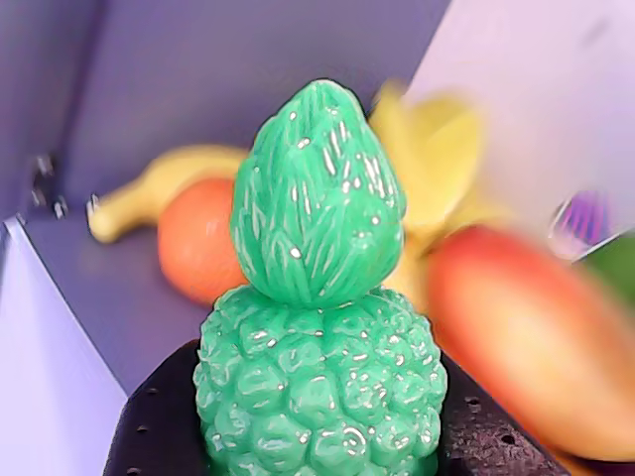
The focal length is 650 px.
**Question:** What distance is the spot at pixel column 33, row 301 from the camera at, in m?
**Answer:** Approximately 0.242 meters

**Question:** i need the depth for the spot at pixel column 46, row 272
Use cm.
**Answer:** Approximately 24.9 centimeters

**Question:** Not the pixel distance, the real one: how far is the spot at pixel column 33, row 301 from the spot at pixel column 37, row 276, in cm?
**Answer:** Approximately 1.1 centimeters

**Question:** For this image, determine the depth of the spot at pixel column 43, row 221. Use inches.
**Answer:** Approximately 10.8 inches

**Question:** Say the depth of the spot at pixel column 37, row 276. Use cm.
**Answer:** Approximately 24.8 centimeters

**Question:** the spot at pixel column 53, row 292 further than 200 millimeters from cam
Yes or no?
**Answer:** Yes

